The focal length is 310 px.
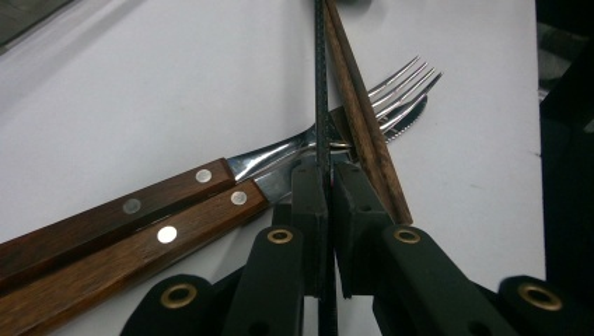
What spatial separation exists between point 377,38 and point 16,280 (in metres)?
0.201

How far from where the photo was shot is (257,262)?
62mm

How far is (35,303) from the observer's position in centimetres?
8.8

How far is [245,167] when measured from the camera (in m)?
0.124

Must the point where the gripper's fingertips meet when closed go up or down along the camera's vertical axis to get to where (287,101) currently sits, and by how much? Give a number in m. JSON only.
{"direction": "up", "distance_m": 0.041}

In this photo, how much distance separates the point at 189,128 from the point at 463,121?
0.454 ft

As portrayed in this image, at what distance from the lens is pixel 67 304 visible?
0.291 feet

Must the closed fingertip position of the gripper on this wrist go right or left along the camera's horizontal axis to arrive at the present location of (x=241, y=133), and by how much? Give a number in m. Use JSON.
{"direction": "left", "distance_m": 0.035}

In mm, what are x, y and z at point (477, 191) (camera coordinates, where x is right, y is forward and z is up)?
(82, 139, -11)

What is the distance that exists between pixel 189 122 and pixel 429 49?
0.486 ft

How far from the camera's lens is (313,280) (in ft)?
0.251

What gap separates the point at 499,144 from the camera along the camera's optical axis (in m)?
0.154

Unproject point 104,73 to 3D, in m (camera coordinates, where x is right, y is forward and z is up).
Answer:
(-0.096, 0.150, 0.047)

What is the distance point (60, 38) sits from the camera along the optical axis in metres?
0.158

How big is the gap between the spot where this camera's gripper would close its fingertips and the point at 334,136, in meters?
0.034

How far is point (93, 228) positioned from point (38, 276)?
2.0 centimetres

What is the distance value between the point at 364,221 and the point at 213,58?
0.130m

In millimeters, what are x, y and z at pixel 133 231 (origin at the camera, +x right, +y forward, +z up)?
(-57, 106, -22)

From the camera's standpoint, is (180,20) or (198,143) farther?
(180,20)

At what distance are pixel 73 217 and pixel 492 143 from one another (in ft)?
0.610

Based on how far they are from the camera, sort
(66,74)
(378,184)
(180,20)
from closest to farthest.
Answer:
(378,184)
(66,74)
(180,20)

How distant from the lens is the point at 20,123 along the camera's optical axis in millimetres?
131

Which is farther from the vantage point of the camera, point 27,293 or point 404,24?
point 404,24

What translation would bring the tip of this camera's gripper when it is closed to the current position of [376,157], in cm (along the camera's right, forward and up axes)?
(2.4, 1.4, 1.2)

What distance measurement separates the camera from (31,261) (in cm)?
9.5

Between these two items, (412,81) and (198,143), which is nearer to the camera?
(198,143)

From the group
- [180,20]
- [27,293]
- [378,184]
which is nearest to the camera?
[27,293]
